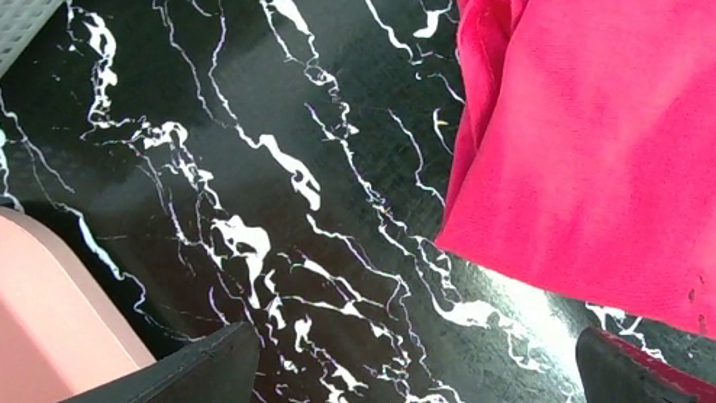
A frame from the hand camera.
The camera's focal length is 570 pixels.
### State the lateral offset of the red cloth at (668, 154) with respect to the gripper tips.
right by 10.7 cm

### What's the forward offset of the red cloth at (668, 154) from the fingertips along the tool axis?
about 11.3 cm

